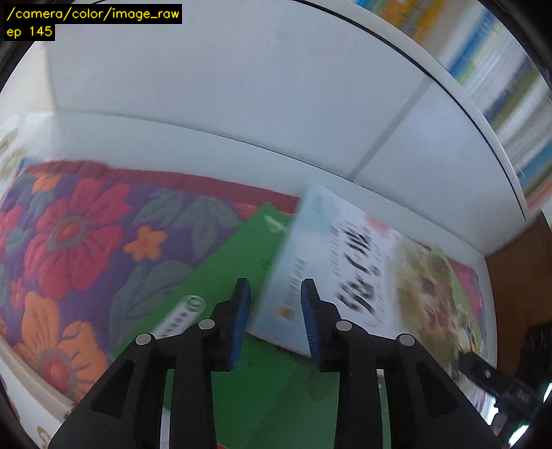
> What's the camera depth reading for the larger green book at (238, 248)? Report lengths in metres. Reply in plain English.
Around 0.143 metres.
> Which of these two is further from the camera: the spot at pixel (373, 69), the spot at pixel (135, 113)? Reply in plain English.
The spot at pixel (135, 113) is further.
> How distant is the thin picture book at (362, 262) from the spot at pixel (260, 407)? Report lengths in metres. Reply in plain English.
roughly 0.140 metres
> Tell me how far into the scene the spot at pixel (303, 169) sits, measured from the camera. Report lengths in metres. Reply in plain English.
Depth: 0.240 metres.
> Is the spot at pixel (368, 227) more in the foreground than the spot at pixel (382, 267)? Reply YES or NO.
NO
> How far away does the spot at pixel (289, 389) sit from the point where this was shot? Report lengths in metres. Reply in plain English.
Its depth is about 0.096 metres.
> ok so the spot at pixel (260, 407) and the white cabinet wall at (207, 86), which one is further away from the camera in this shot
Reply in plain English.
The white cabinet wall at (207, 86) sits farther back.
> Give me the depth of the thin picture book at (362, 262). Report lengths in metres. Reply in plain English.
The camera is 0.173 metres from the thin picture book at (362, 262).
